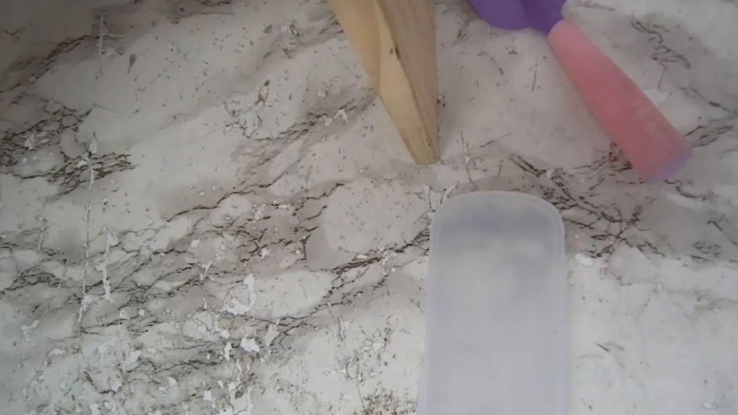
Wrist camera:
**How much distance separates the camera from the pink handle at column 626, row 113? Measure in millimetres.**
221mm.

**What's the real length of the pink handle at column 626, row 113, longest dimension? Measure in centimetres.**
10.3cm.

